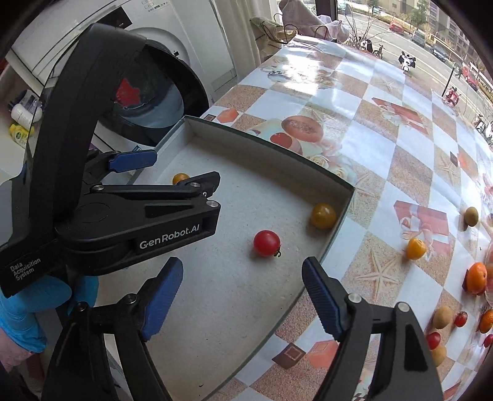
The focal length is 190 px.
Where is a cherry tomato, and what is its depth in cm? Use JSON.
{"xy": [266, 241], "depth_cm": 15.1}
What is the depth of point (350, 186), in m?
0.14
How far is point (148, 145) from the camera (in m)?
0.72
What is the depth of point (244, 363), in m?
0.11
